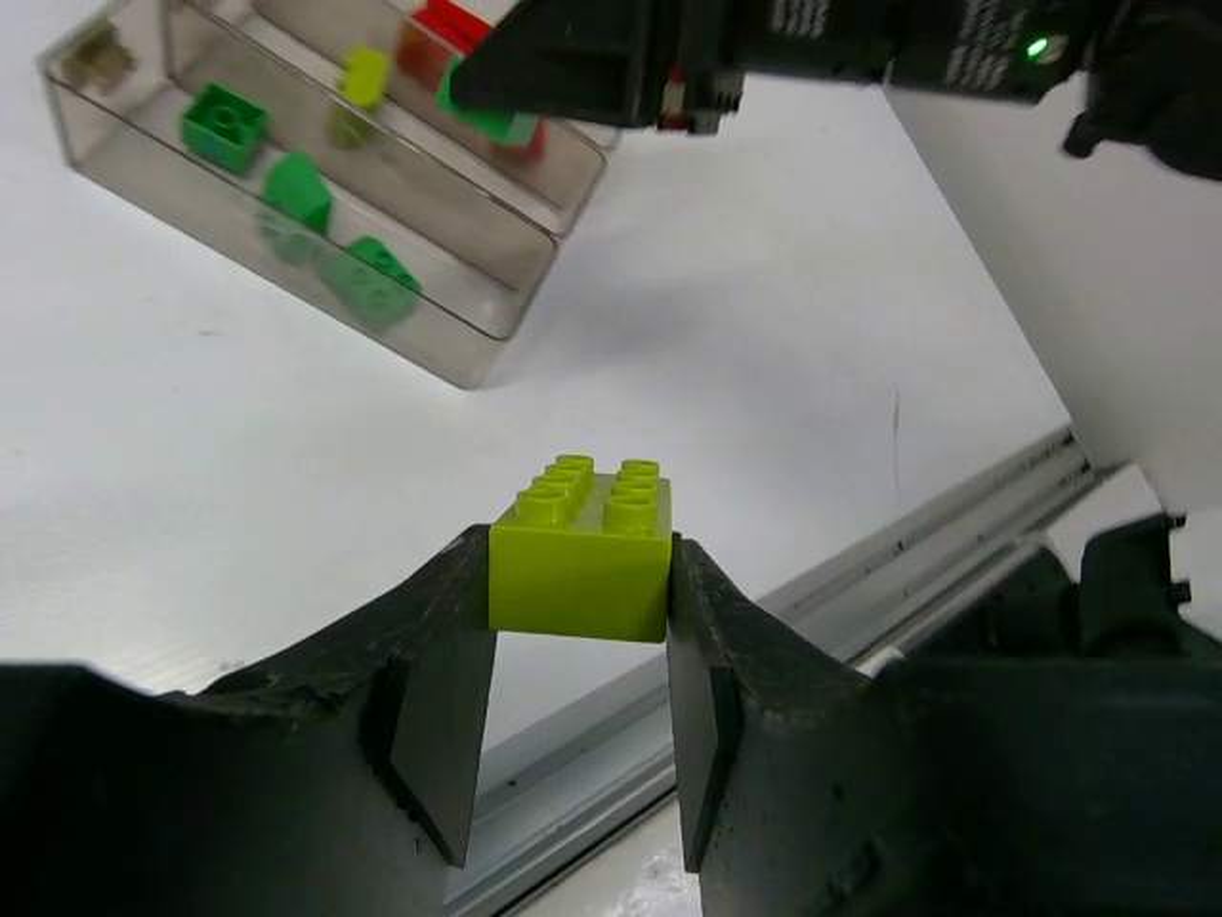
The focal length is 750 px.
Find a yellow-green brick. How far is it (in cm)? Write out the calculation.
Location: (579, 549)
Endpoints: (492, 539), (669, 553)
Apparent size = √((669 − 492)² + (553 − 539)²) = 178 px
Real size ≈ 3.1 cm
Depth = focal length × real size / apparent size = 750 × 3.1 / 178 = 13.1 cm
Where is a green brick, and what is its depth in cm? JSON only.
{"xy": [222, 125], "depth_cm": 37.9}
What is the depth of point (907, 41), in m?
0.23
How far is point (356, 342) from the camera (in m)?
0.40
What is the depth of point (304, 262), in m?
0.36
